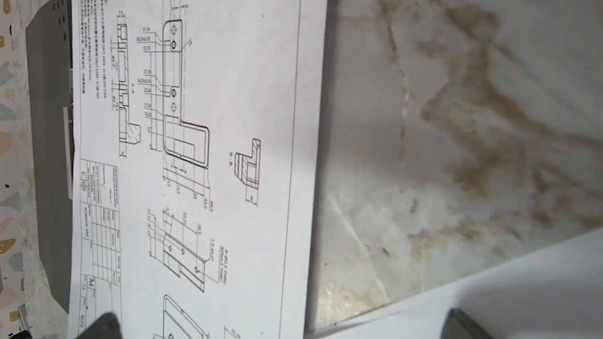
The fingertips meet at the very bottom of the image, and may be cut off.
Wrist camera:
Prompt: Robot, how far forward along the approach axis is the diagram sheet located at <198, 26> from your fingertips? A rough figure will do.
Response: About 11 cm

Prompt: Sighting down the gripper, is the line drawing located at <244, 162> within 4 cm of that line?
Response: Yes

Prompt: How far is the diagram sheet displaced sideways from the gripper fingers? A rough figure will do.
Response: Left: 4 cm

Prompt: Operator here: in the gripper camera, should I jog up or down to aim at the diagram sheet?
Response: Up

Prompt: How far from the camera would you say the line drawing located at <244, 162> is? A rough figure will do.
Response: About 15 cm

